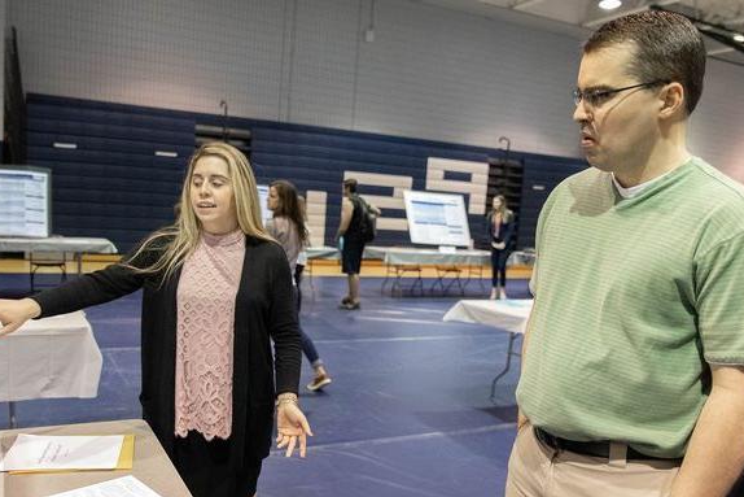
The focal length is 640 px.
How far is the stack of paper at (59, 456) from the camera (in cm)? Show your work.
Opposite edges: (4, 453), (134, 453)
Real size ≈ 26.6 cm
Size in the image = 134 - 4 = 130 px
Distance = focal length * real size / size in the image = 640 * 26.6 / 130 = 131.0 cm
